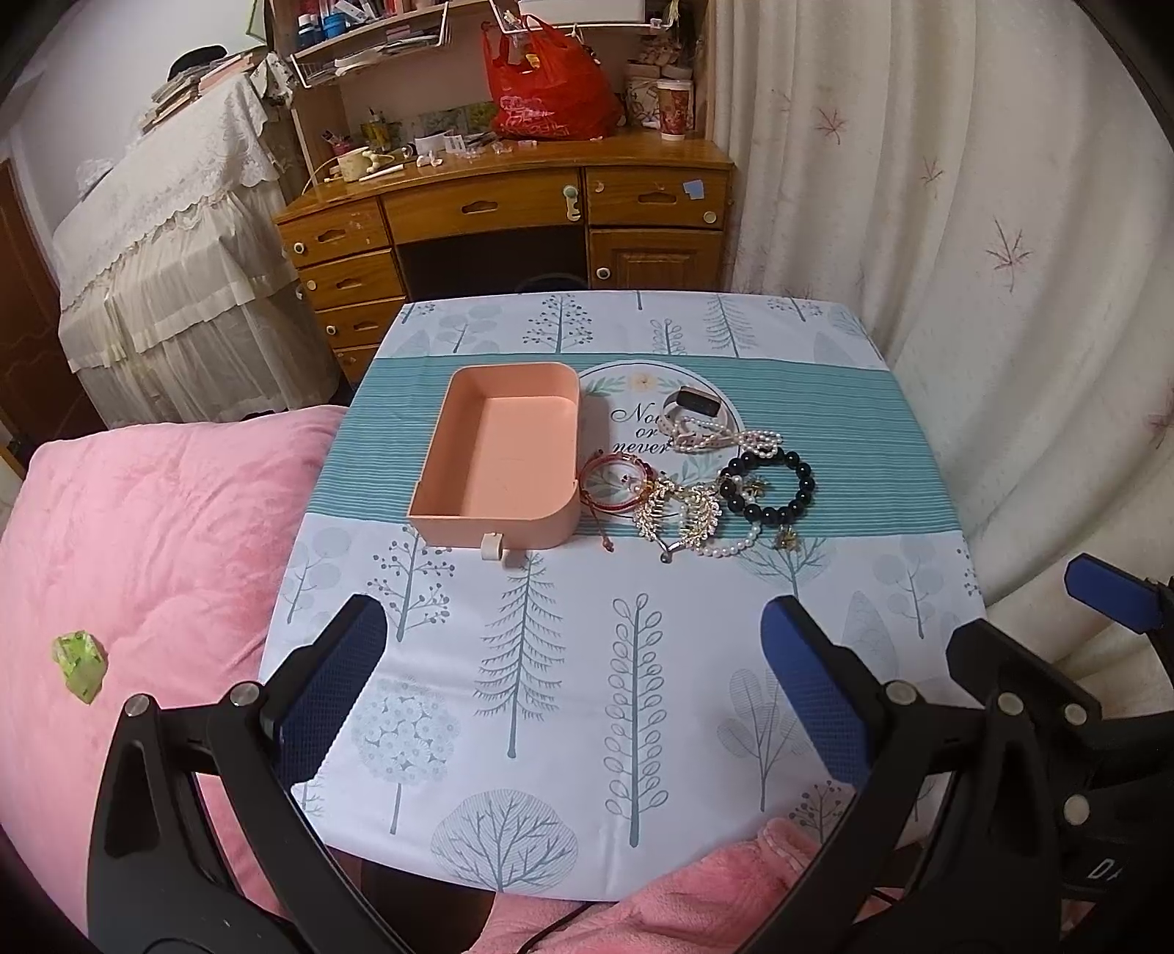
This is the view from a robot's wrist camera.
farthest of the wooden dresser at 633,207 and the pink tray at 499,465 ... the wooden dresser
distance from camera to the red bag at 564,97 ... 837 mm
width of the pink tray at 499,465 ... 137 mm
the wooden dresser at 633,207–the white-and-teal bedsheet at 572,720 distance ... 1034 mm
